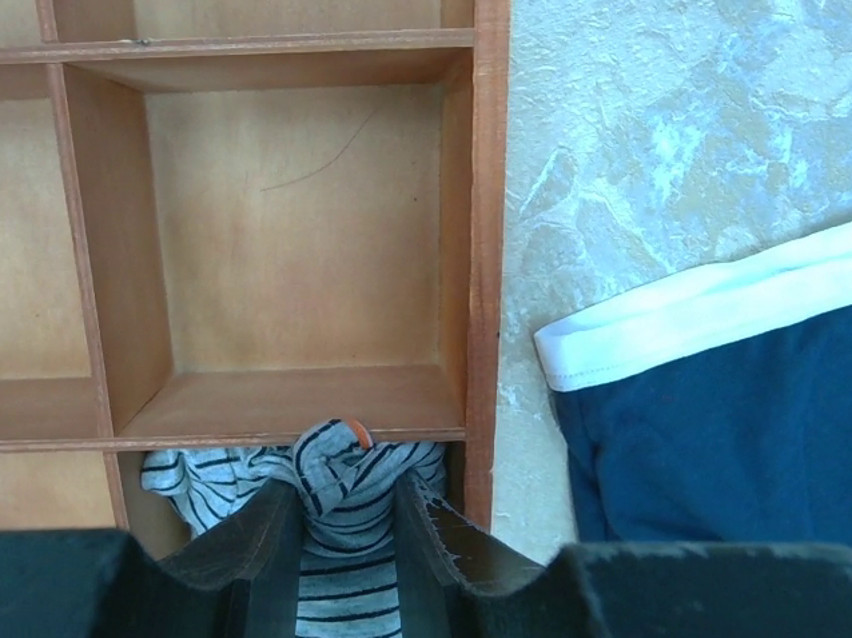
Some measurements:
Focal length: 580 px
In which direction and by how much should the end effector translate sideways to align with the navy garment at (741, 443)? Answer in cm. For the navy garment: 12.4 cm right.
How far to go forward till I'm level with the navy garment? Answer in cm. Still 2.4 cm.
